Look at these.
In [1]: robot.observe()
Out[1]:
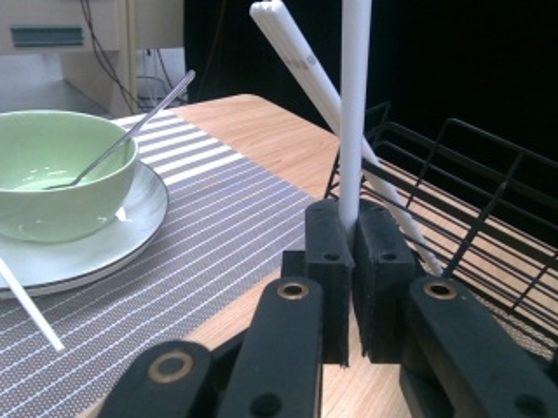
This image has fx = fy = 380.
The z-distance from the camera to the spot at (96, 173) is 325 mm.
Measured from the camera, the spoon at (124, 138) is 313 mm away.
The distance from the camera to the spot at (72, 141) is 332 mm.
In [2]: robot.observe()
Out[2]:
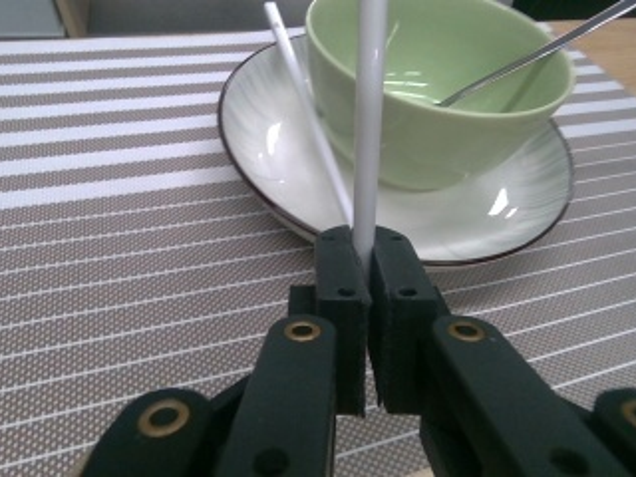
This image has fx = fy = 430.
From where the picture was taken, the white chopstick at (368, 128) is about 90 mm away.
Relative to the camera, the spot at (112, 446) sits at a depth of 51 mm.
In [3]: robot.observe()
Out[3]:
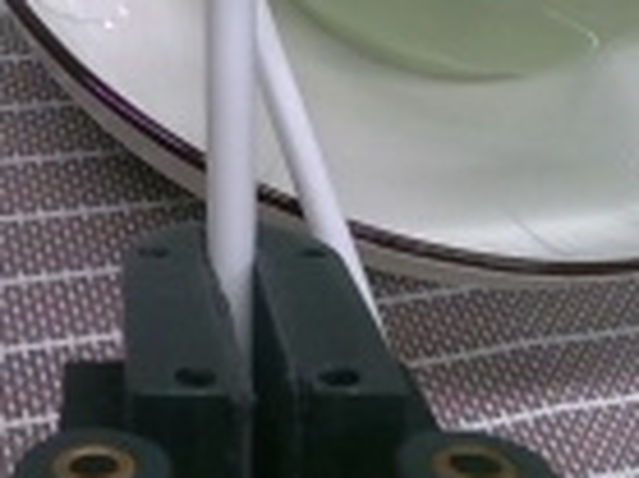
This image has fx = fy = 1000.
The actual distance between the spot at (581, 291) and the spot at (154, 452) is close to 138 mm.
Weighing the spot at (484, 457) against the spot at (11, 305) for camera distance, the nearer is the spot at (484, 457).
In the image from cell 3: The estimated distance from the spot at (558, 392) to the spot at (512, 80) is 65 mm.
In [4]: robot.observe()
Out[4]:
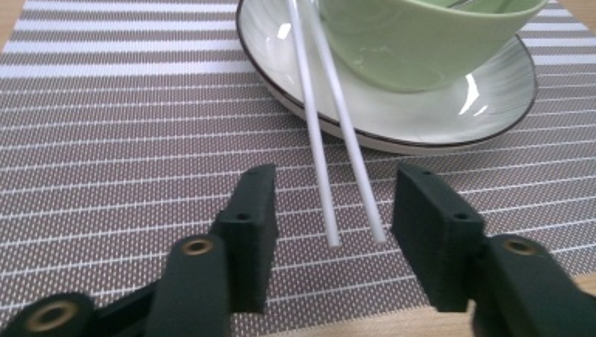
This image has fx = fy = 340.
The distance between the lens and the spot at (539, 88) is 239 mm.
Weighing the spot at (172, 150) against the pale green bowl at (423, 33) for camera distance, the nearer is the pale green bowl at (423, 33).
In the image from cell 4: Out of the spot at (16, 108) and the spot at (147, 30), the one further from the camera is the spot at (147, 30).
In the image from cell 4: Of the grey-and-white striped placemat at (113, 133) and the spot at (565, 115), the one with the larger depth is the spot at (565, 115).
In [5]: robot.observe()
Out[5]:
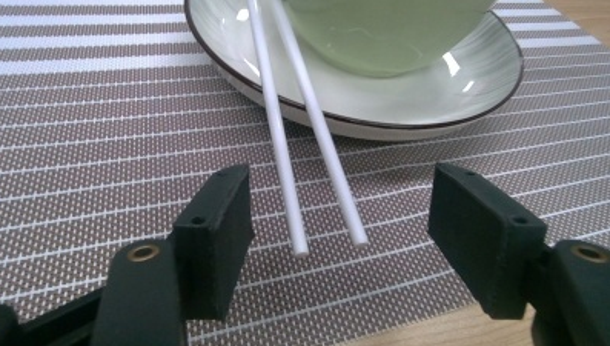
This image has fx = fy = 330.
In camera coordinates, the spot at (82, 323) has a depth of 62 mm.
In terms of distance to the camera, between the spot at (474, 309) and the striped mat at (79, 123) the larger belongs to the striped mat at (79, 123).
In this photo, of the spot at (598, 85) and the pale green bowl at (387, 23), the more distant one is the spot at (598, 85).
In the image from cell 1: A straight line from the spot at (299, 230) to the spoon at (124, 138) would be 174 mm long.
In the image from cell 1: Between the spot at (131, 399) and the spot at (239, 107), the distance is 567 mm.
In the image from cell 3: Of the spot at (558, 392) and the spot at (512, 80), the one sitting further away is the spot at (512, 80).
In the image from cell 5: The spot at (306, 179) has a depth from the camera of 146 mm.
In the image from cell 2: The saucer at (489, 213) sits 218 mm from the camera.
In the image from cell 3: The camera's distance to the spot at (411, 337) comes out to 178 mm.
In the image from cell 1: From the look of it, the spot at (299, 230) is 373 mm from the camera.
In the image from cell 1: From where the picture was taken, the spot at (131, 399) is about 51 mm away.
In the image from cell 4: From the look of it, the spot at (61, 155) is 162 mm from the camera.
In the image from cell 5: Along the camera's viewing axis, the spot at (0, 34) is 179 mm out.
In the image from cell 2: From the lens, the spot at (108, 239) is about 193 mm away.
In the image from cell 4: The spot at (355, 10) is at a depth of 157 mm.
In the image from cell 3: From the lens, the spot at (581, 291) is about 197 mm away.
